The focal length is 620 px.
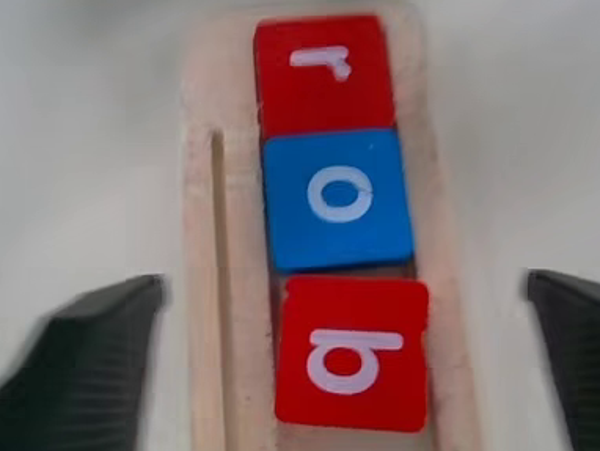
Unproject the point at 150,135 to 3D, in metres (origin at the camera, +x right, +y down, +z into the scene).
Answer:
(-0.036, -0.022, 0.152)

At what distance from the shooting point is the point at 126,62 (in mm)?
159

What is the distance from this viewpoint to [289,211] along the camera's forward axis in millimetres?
138

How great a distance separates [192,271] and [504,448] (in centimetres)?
7.7

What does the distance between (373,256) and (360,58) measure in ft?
0.16

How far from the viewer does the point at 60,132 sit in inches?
6.11

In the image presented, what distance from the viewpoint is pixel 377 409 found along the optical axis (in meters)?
0.12

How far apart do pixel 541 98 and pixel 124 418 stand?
0.12 meters

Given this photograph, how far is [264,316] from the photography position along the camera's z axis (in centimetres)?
13.6

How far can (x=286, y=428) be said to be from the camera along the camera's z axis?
0.13 metres

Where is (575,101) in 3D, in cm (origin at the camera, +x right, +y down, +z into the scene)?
(6.7, -3.0, 14.9)

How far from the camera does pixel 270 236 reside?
0.455 feet

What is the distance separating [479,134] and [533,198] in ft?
0.06

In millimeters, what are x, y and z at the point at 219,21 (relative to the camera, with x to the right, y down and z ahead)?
(-20, -52, 159)

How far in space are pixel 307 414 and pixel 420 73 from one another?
0.09 metres

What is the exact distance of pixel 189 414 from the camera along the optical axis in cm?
13.2

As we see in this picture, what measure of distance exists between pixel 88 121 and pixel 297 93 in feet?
0.17

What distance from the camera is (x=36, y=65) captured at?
0.530ft
